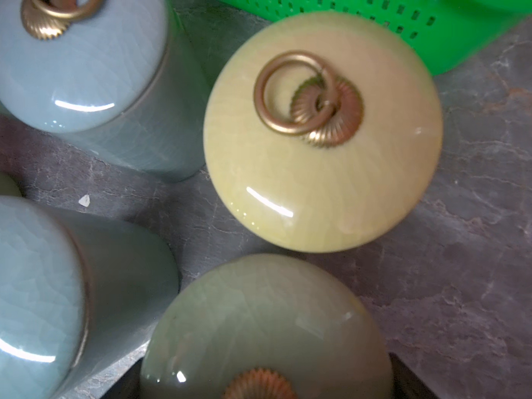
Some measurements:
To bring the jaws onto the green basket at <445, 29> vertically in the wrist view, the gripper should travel 4.3 in up.
